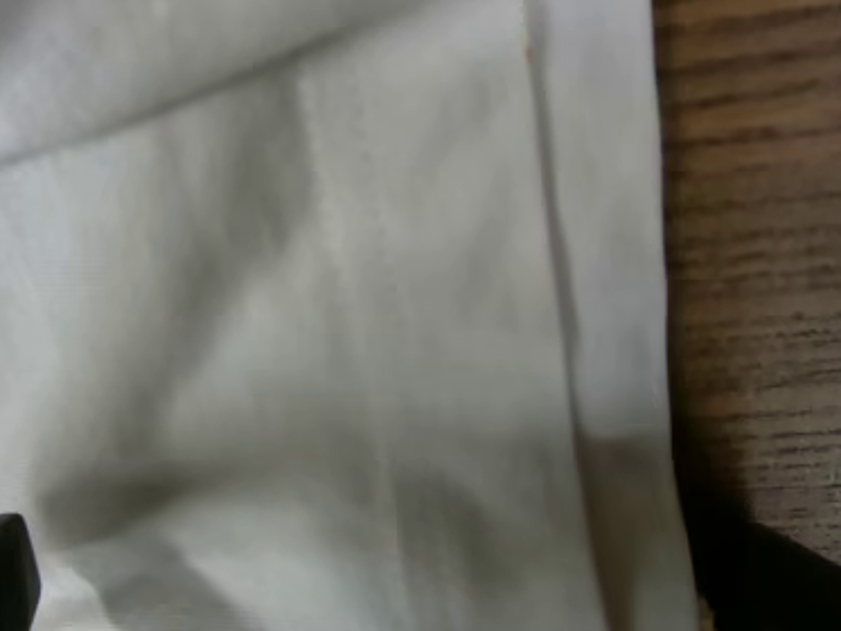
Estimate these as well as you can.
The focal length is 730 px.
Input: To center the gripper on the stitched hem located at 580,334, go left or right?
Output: Right
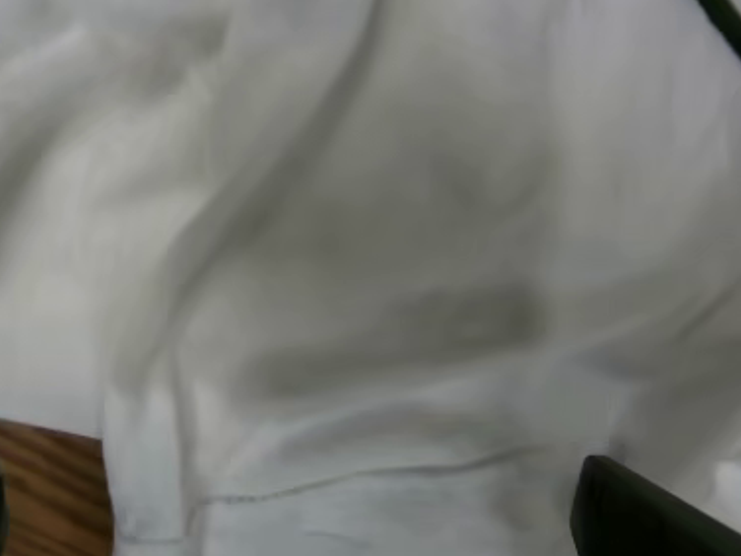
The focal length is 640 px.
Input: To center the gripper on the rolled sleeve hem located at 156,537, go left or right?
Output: Left
